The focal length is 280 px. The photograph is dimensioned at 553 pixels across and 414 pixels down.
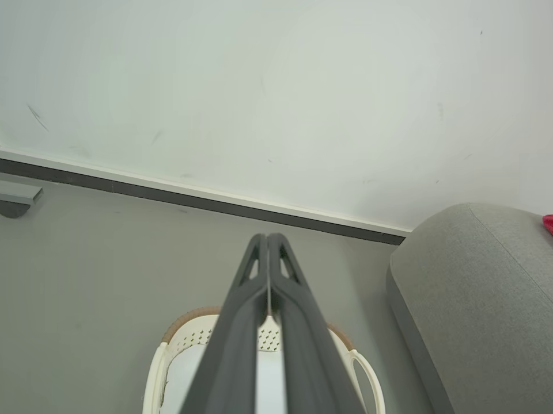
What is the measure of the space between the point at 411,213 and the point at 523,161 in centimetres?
32.3

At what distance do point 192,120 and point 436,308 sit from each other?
2.109 feet

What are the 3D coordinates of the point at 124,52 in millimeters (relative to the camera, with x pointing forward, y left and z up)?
(545, 301, 308)

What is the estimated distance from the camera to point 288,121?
0.67 m

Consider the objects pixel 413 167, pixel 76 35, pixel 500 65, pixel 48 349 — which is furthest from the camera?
pixel 413 167

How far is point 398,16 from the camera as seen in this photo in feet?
1.85

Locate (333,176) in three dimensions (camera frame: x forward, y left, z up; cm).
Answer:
(77.8, -15.3, 8.2)

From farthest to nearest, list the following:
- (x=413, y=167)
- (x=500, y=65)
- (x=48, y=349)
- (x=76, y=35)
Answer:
(x=413, y=167) → (x=500, y=65) → (x=76, y=35) → (x=48, y=349)

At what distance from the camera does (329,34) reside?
1.870ft

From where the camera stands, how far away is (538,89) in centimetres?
67.9

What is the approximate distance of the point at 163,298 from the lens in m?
0.55

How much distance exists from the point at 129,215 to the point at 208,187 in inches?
8.34

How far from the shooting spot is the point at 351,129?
2.291ft

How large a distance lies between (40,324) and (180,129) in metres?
0.47

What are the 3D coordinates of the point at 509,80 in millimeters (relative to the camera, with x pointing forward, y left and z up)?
(660, -533, 290)

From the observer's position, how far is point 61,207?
639 mm

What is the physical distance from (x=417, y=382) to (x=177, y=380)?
50.4cm

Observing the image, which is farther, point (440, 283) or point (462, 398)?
point (440, 283)

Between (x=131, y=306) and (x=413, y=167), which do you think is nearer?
(x=131, y=306)

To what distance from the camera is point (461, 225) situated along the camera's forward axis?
0.56m

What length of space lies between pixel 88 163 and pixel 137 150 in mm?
134

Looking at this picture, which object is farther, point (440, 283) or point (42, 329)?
point (440, 283)

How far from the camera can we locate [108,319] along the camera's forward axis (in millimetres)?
485
